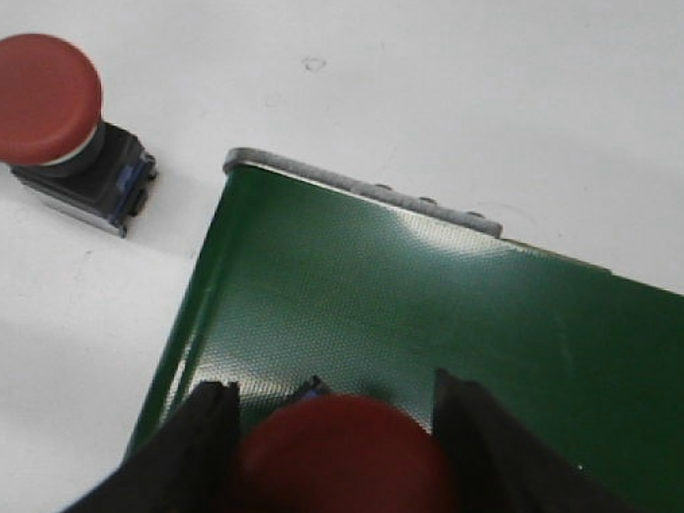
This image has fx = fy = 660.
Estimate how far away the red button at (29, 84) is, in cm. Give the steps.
Actual size ≈ 3.7 cm
Opposite edges: (29, 34), (29, 164)
Apparent size = 164 − 34 = 130 px
Distance = focal length × actual size ÷ apparent size = 660 × 3.7 ÷ 130 = 18.8 cm
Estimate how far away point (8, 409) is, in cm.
23.4
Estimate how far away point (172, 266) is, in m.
0.249
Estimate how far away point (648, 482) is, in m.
0.172
